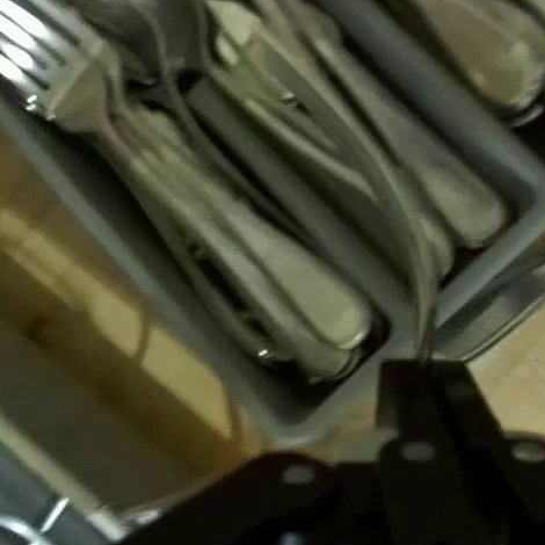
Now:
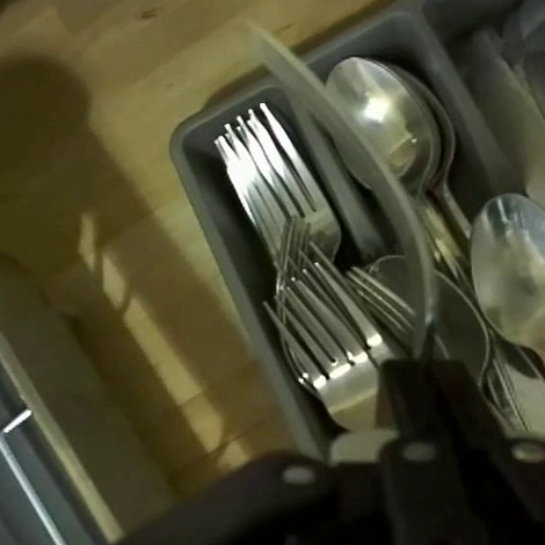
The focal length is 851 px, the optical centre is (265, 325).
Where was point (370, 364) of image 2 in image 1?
[77, 56]
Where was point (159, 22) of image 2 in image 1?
out of view
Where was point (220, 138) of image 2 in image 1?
out of view
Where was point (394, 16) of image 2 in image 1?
out of view
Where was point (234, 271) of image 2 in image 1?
out of view
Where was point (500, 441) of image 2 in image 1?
on the gripper
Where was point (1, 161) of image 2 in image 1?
out of view
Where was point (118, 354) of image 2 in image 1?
out of view
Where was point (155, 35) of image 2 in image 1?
out of view
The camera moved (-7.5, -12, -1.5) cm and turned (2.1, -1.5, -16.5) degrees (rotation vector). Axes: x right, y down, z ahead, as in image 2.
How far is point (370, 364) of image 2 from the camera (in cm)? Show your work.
Match in image 1: (77, 56)
Lens distortion: small
Without the rotation = (77, 56) rotated by (-2.1, 1.5, 16.5) degrees = (180, 52)
Parallax in y = 52 - 364 = -312 px
Pixels from centre = 52 - 325 = -273 px
Depth = (focal length * move down - pixels from centre * move ahead) / parallax = (851 * (-12) - (-273) * (-1.5)) / (-312) = (-10212 - 409.5) / (-312) = -10621.5 / (-312) = 34.0 cm
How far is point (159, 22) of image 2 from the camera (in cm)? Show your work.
Match in image 1: out of view, so can't triangulate
Depth: about 44.9 cm
